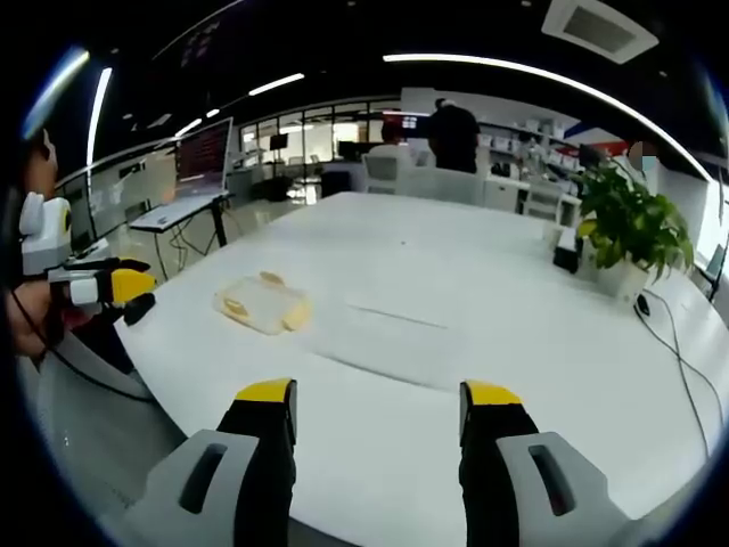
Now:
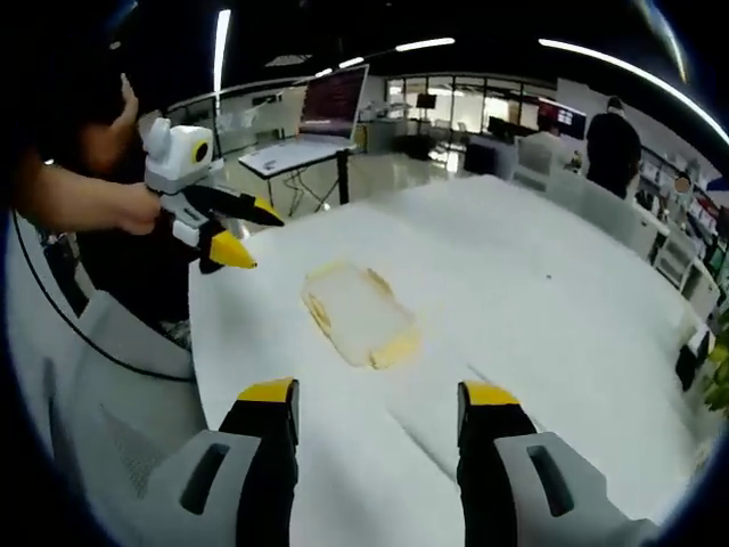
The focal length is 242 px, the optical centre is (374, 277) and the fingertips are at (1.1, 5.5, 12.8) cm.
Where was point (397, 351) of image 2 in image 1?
[301, 316]
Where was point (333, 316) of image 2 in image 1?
[245, 311]
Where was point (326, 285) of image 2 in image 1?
[236, 293]
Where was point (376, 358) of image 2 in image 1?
[288, 323]
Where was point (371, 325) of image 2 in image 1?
[276, 307]
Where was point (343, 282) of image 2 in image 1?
[248, 288]
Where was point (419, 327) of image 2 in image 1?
[312, 298]
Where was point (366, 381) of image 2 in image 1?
[287, 340]
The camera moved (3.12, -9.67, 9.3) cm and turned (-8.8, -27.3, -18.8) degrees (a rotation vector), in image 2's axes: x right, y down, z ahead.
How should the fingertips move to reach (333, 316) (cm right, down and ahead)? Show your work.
In image 1: (245, 311)
Lens distortion: significant, but it mostly cancels in the depth
Without the rotation = (245, 311) rotated by (8.8, 27.3, 18.8) degrees = (371, 251)
Parallax in y = 251 - 316 = -65 px
Pixels from centre = 251 - 277 = -26 px
Depth = (focal length * move down - pixels from centre * move ahead) / parallax = (242 * (-9.67) - (-26) * 9.3) / (-65) = (-2340.14 - (-241.8)) / (-65) = -2098.34 / (-65) = 32.3 cm
Right of the camera ~ -5.6 cm
Down from the camera ~ 5.3 cm
From the fingertips = (right, down, depth) - fingertips = (-5.6, 5.3, 32.3) - (1.1, 5.5, 12.8) = (-6.7, -0.2, 19.5) cm
Between the fingers? no
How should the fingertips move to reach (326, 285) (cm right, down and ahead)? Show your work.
In image 1: (236, 293)
Lens distortion: significant, but it mostly cancels in the depth
Without the rotation = (236, 293) rotated by (8.8, 27.3, 18.8) degrees = (369, 234)
Parallax in y = 234 - 285 = -51 px
Pixels from centre = 234 - 277 = -43 px
Depth = (focal length * move down - pixels from centre * move ahead) / parallax = (242 * (-9.67) - (-43) * 9.3) / (-51) = (-2340.14 - (-399.9)) / (-51) = -1940.24 / (-51) = 38.0 cm
Right of the camera = (x - centre x) * depth / focal length = (326 - 374) * 38.0 / 242 = -7.5 cm
Down from the camera = (y - centre y) * depth / focal length = (285 - 277) * 38.0 / 242 = 1.3 cm
From the fingertips = (right, down, depth) - fingertips = (-7.5, 1.3, 38.0) - (1.1, 5.5, 12.8) = (-8.6, -4.2, 25.2) cm
Between the fingers? no
